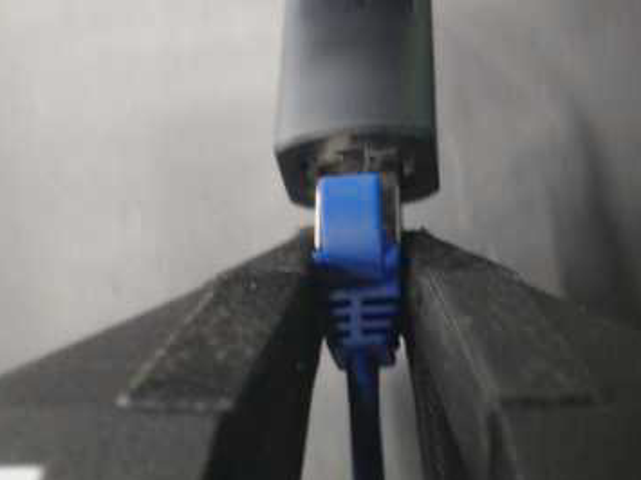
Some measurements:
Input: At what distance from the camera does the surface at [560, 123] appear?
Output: 0.287 m
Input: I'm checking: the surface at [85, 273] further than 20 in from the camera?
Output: Nope
